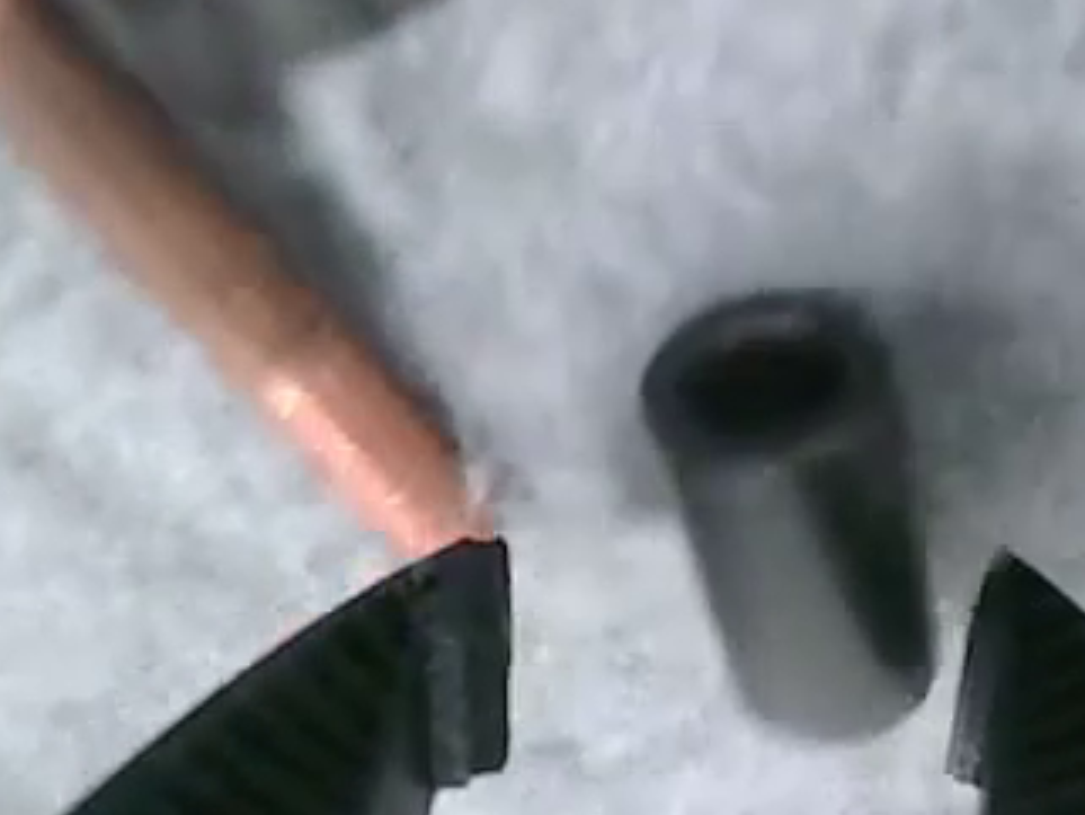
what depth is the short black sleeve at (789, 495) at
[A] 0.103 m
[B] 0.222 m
A
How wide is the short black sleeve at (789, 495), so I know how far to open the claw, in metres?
0.017 m.
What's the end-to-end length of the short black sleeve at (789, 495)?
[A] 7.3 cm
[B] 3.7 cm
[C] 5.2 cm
B
